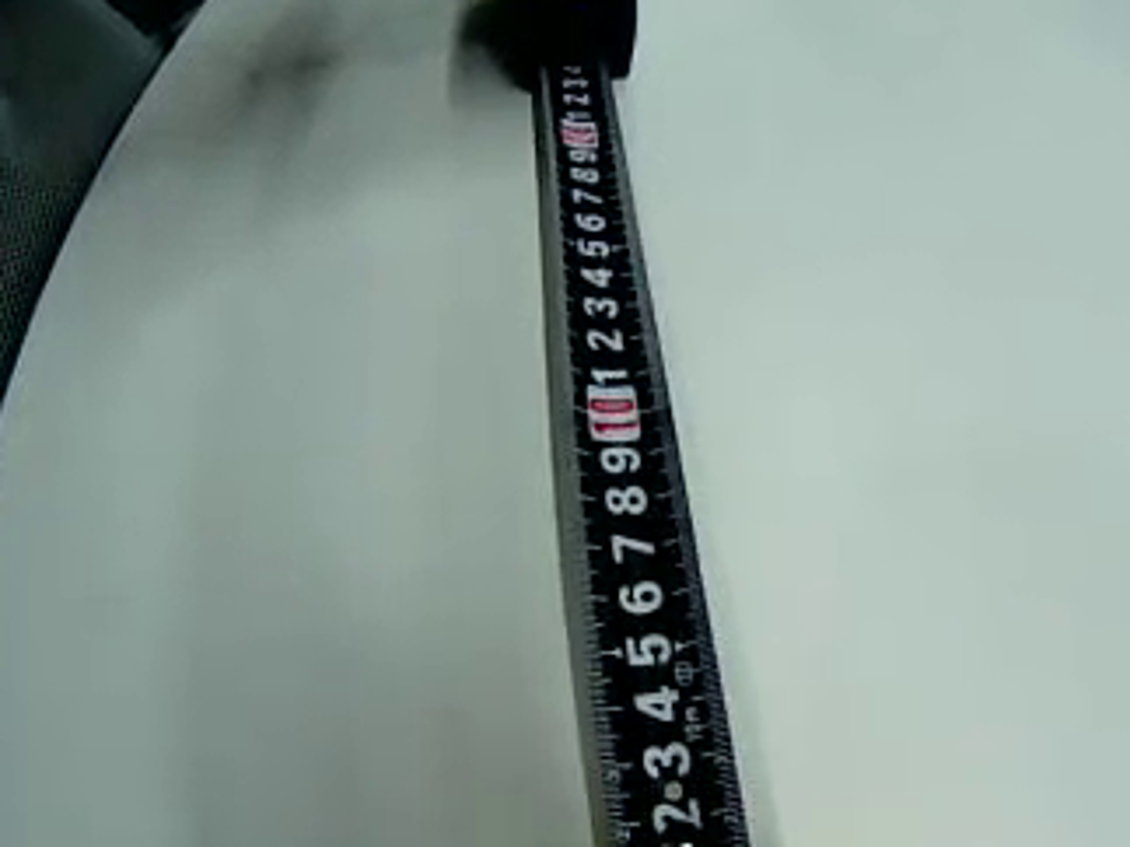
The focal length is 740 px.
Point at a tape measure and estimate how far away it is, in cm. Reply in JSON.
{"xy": [669, 803], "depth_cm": 11.7}
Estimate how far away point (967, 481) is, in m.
0.155
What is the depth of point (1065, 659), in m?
0.139
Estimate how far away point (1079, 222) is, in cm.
18.7
